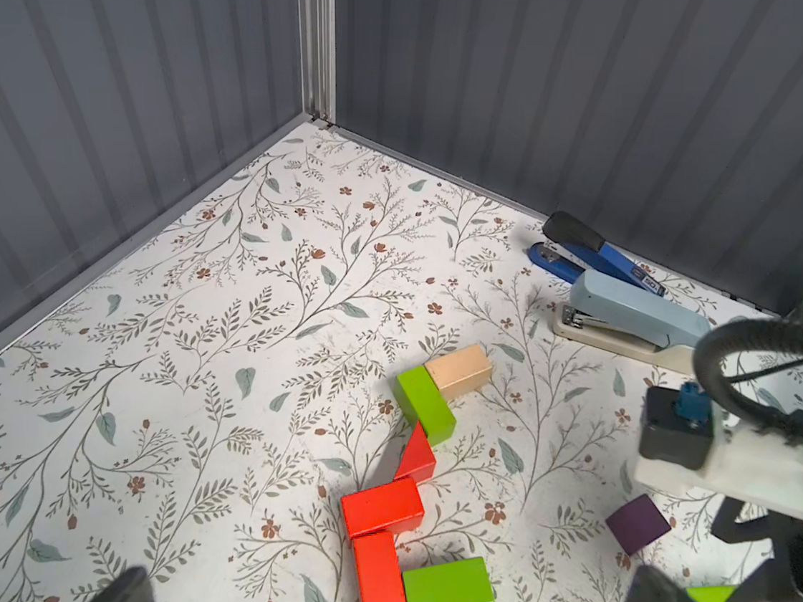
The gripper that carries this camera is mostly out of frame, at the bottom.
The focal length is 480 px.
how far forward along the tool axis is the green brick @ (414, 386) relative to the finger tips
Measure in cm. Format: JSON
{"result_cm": 29.5}
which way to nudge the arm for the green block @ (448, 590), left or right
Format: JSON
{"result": "right"}
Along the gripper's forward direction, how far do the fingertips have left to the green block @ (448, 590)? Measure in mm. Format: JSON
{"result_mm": 154}
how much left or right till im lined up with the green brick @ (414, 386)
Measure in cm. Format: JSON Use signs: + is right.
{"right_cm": 2.4}
